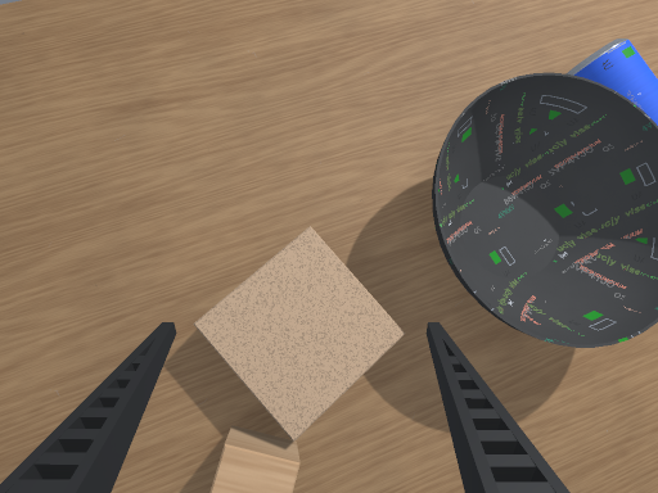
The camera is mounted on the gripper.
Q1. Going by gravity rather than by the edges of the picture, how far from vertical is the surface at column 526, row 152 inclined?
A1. 43 deg

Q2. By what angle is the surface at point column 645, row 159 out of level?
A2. 68 deg

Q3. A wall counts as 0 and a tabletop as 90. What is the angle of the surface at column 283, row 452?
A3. 1 deg

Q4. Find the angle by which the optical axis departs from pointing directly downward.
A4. 12 deg

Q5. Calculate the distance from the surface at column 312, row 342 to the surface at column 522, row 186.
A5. 0.20 m

